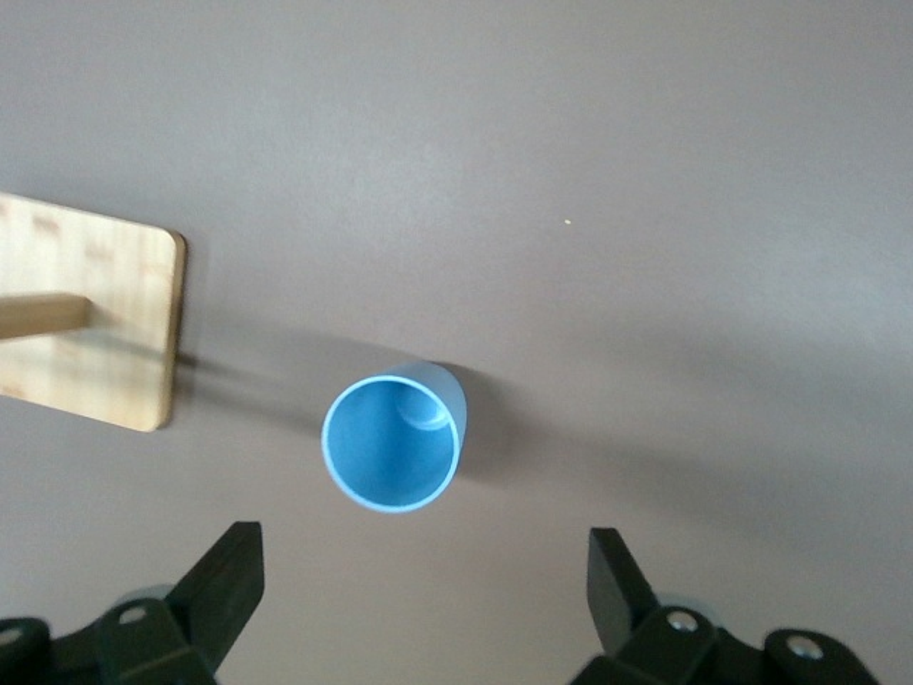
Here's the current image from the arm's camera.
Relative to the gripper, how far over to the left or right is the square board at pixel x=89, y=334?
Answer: 28.0 cm left
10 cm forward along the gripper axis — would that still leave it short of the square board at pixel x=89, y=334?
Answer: Yes
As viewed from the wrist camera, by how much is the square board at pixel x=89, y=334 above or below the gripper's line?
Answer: 5.0 cm up
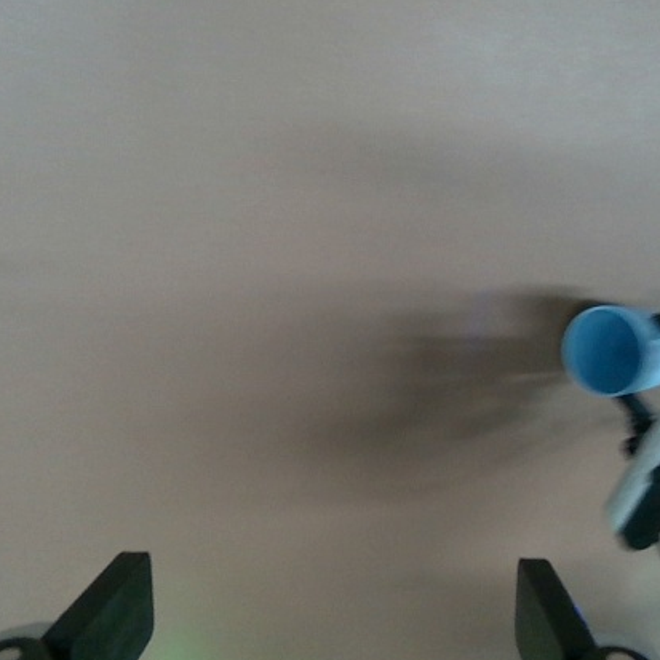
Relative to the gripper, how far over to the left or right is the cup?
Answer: 20.6 cm right
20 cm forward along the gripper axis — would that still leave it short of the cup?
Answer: Yes
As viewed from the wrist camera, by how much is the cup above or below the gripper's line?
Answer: 3.9 cm up
